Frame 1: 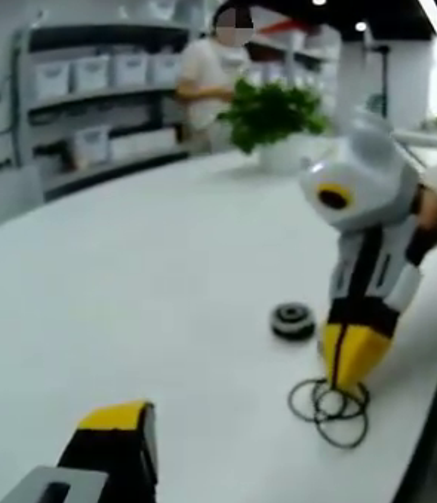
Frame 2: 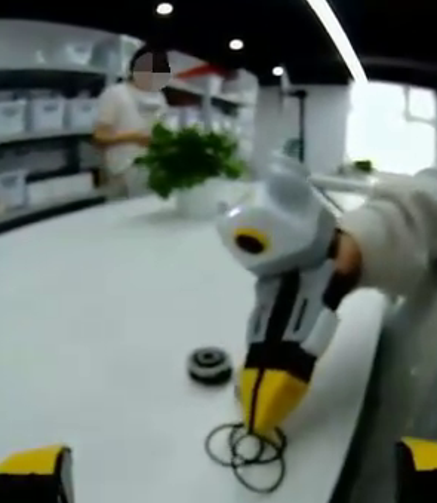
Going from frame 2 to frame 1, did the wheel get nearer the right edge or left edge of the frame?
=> Right edge
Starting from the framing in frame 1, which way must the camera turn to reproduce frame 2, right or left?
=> Right
